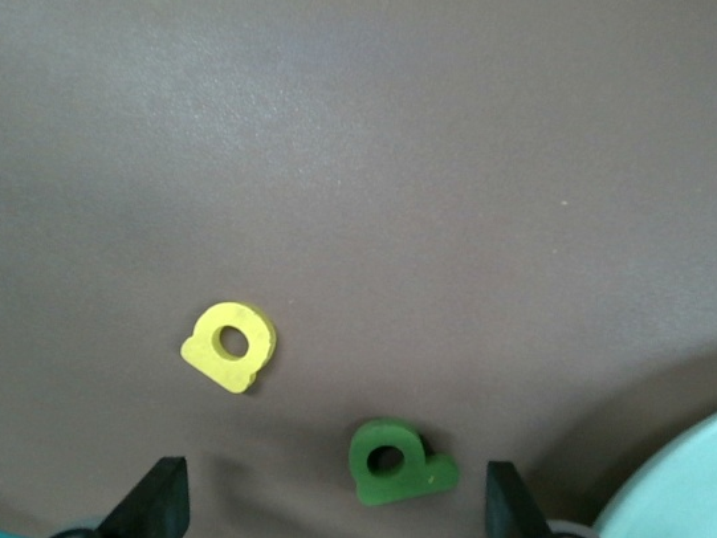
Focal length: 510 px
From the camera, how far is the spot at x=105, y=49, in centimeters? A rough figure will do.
17 centimeters
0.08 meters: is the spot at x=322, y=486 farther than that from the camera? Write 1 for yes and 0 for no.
1
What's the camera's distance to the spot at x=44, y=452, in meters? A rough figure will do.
0.17 meters
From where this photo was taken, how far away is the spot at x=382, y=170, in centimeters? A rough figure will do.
17 centimeters
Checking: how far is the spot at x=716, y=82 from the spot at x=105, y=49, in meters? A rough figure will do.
0.20 meters
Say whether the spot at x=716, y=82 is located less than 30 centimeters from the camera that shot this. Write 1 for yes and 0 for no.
1
